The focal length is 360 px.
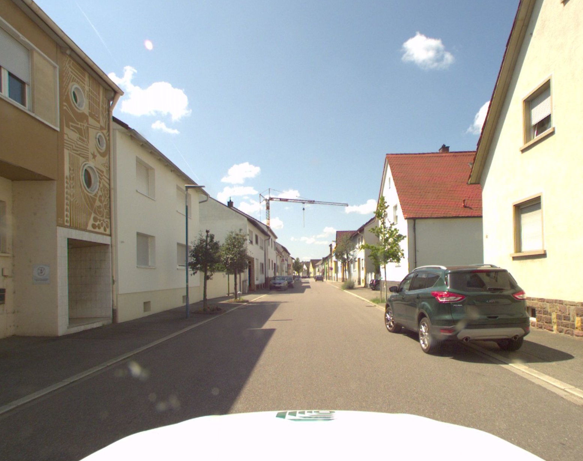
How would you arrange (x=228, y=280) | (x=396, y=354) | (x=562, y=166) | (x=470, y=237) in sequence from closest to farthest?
(x=396, y=354)
(x=562, y=166)
(x=470, y=237)
(x=228, y=280)

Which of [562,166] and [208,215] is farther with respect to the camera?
[208,215]

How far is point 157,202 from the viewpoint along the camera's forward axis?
15644 millimetres

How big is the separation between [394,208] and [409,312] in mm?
18302

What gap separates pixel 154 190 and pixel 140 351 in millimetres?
9143

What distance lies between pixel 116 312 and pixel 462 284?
1050 centimetres

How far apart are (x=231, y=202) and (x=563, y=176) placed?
131 ft

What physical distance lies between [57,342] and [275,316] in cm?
723

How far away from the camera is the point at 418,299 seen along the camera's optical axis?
285 inches

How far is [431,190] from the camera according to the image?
23191mm

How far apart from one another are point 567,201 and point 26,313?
1318 cm

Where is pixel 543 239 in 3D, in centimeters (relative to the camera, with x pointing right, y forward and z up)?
(619, 879, -25)

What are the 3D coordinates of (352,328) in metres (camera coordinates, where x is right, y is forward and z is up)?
(1.75, 10.12, -2.78)

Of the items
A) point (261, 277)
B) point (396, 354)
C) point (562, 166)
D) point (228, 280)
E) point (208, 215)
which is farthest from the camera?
point (261, 277)

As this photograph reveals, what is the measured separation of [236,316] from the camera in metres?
14.3

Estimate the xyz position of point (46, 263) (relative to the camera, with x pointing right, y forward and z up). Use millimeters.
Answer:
(-6176, 9310, -853)

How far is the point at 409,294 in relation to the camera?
805cm

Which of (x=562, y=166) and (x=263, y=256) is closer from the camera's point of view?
(x=562, y=166)

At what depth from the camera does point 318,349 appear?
7.26 meters

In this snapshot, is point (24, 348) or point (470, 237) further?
point (470, 237)

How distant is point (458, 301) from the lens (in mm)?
6169

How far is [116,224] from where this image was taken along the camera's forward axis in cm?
1218

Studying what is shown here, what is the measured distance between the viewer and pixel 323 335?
886 centimetres
